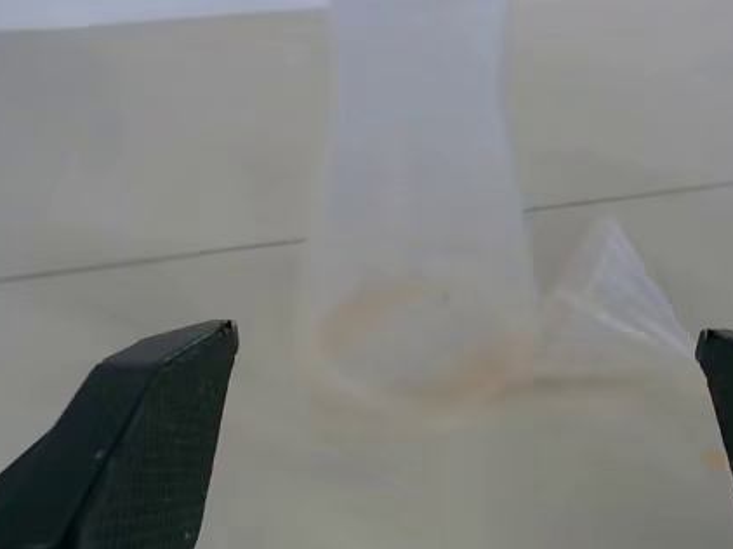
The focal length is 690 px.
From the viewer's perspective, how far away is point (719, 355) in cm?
9.3

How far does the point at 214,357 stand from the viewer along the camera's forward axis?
93 mm

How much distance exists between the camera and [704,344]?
9.8 cm

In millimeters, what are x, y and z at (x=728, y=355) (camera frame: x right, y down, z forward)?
(50, 11, 90)

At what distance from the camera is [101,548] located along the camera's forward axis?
6.1 centimetres

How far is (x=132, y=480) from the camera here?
6.7 centimetres

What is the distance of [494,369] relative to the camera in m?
0.235

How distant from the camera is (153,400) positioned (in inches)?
2.81

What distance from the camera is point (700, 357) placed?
9.9cm

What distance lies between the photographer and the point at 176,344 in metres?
0.085
